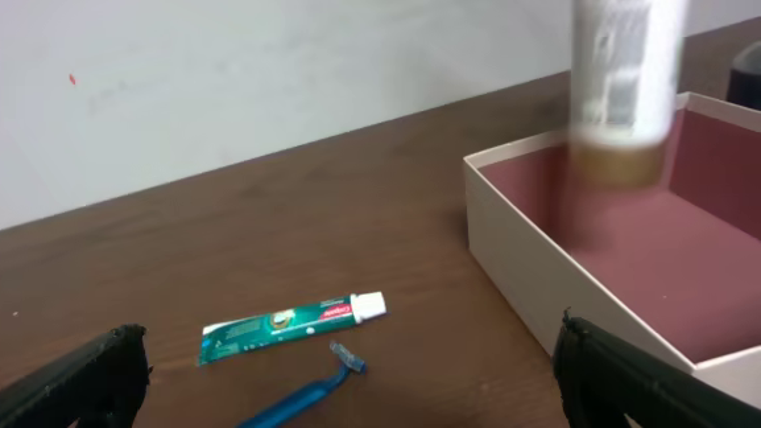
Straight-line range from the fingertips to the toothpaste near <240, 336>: 25.0cm.
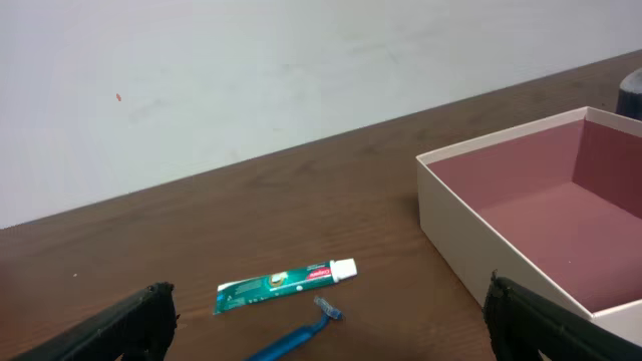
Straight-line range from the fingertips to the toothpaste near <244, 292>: 25.2cm.
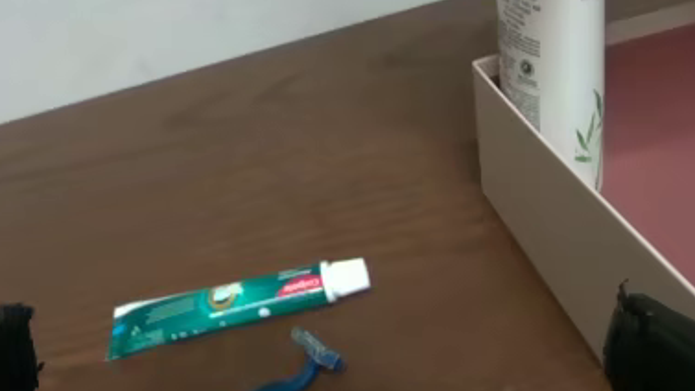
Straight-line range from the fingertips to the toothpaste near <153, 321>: 25.5cm.
